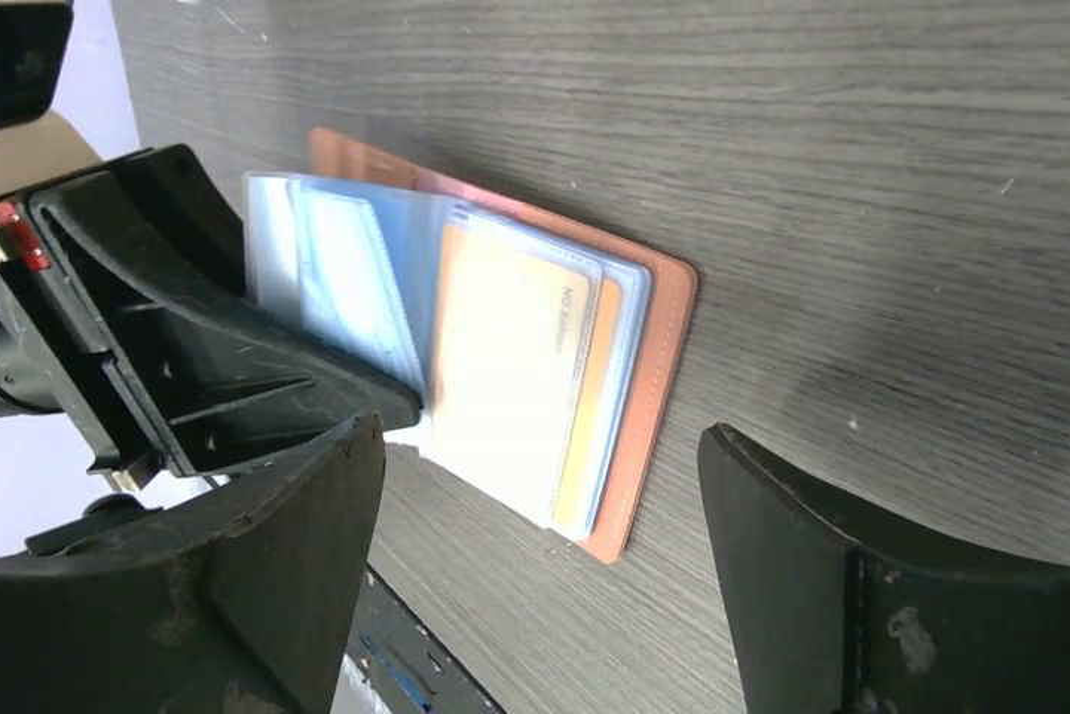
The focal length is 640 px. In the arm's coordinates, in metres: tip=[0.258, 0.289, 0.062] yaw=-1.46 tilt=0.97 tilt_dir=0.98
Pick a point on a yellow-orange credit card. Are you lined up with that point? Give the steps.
Yellow-orange credit card: at (608, 296)
Where the gripper would land if lowered straight down: (663, 386)
Error right in the image ~ -0.017 m
Error up in the image ~ 0.023 m
Image right, in the arm's axes = (cos(yaw), sin(yaw)) = (cos(-1.46), sin(-1.46)) = (0.111, -0.994)
Image up, in the arm's axes = (-sin(yaw), cos(yaw)) = (0.994, 0.111)
Move = error right * image right + error up * image up = -0.017 * (0.111, -0.994) + 0.023 * (0.994, 0.111) = (0.021, 0.019) m
Target = tip + move = (0.258, 0.289) + (0.021, 0.019) = (0.279, 0.308) m
Distance to move = sqrt(0.021**2 + 0.019**2) = 0.028 m
Lined up (within 0.02 m)? 0.028 >= 0.02, so no
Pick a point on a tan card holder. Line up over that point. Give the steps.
Tan card holder: at (342, 156)
Where the gripper would land if lowered straight down: (663, 386)
Error right in the image ~ -0.145 m
Error up in the image ~ 0.058 m
Image right, in the arm's axes = (cos(yaw), sin(yaw)) = (cos(-1.46), sin(-1.46)) = (0.111, -0.994)
Image up, in the arm's axes = (-sin(yaw), cos(yaw)) = (0.994, 0.111)
Move = error right * image right + error up * image up = -0.145 * (0.111, -0.994) + 0.058 * (0.994, 0.111) = (0.042, 0.151) m
Target = tip + move = (0.258, 0.289) + (0.042, 0.151) = (0.300, 0.440) m
Distance to move = sqrt(0.042**2 + 0.151**2) = 0.157 m
Lined up already (within 0.02 m)? 0.157 >= 0.02, so no
